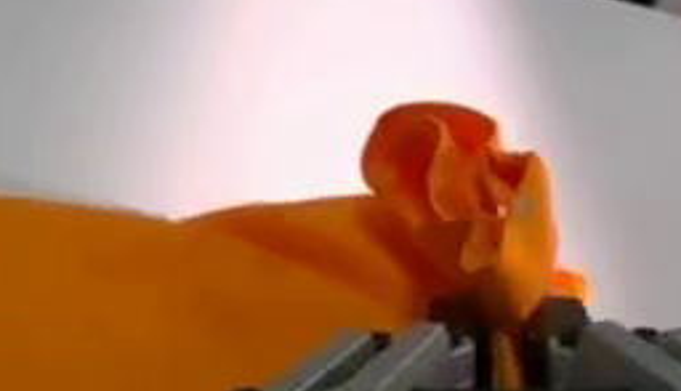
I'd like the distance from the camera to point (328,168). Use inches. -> 15.6 in
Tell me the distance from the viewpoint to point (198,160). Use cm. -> 37.8 cm
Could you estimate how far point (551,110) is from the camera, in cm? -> 49.1 cm
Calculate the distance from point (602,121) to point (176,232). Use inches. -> 10.9 in
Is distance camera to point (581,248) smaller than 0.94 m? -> yes
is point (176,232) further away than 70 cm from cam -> no
